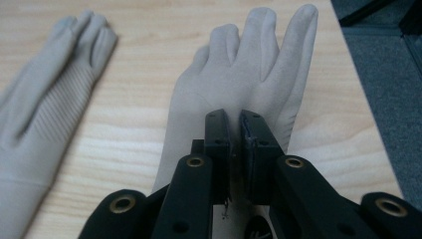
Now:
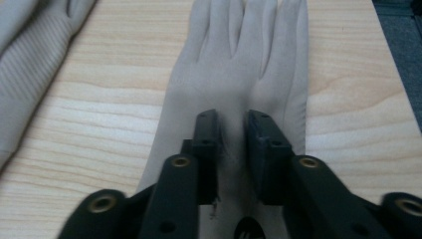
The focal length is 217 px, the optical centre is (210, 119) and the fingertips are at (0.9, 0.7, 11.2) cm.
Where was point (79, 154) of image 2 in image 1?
[103, 187]
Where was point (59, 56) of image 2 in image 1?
[84, 100]
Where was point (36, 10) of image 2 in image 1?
[66, 64]
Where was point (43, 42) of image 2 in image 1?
[71, 90]
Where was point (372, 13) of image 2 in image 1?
[347, 55]
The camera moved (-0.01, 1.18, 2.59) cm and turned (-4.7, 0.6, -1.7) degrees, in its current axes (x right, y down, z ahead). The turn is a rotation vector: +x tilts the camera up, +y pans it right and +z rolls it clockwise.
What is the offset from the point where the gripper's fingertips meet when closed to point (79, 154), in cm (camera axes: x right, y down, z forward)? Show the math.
In image 1: (103, 187)
Lens distortion: small
Corrected for the turn = (103, 187) rotated by (4.7, -0.6, 1.7) degrees = (101, 165)
Shift in x = 101 − 79 = 22 px
Pixels from centre = 101 − 210 = -109 px
Depth = (focal length × move right − pixels from centre × move ahead) / shift = (217 × (-0.01) − (-109) × 2.59) / 22 = (-2.17 − (-282.31)) / 22 = 280.14 / 22 = 12.7 cm
Right of the camera = (x − centre x) × depth / focal length = (79 − 210) × 12.7 / 217 = -7.7 cm
Down from the camera = (y − centre y) × depth / focal length = (154 − 119) × 12.7 / 217 = 2.0 cm
From the fingertips = (right, down, depth) − fingertips = (-7.7, 2.0, 12.7) − (0.9, 0.7, 11.2) = (-8.6, 1.3, 1.5) cm
Between the fingers? no
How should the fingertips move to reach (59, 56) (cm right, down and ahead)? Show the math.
In image 1: (84, 100)
Lens distortion: small
Corrected for the turn = (84, 100) rotated by (4.7, -0.6, 1.7) degrees = (80, 78)
Shift in y = 78 − 56 = 22 px
Pixels from centre = 78 − 119 = -41 px
Depth = (focal length × move down − pixels from centre × move ahead) / shift = (217 × 1.18 − (-41) × 2.59) / 22 = (256.06 − (-106.19)) / 22 = 362.25 / 22 = 16.5 cm
Right of the camera = (x − centre x) × depth / focal length = (59 − 210) × 16.5 / 217 = -11.5 cm
Down from the camera = (y − centre y) × depth / focal length = (56 − 119) × 16.5 / 217 = -4.8 cm
From the fingertips = (right, down, depth) − fingertips = (-11.5, -4.8, 16.5) − (0.9, 0.7, 11.2) = (-12.4, -5.5, 5.3) cm
Between the fingers? no
